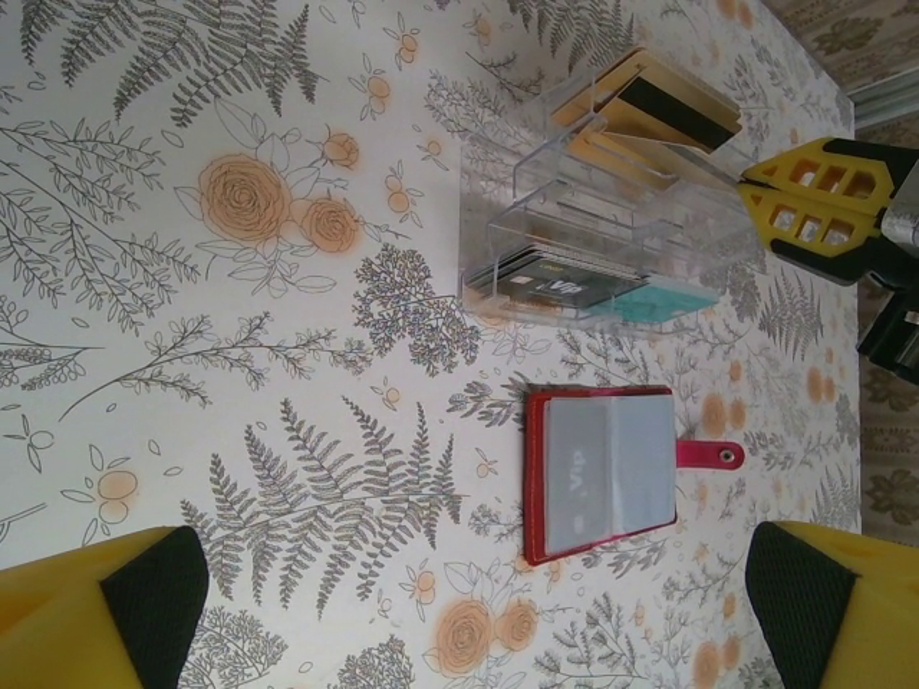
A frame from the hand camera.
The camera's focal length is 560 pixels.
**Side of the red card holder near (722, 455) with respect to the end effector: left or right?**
Right

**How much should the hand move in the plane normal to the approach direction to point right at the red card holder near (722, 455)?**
Right 196 mm; down 191 mm

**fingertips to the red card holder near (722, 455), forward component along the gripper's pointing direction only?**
Approx. 279 mm

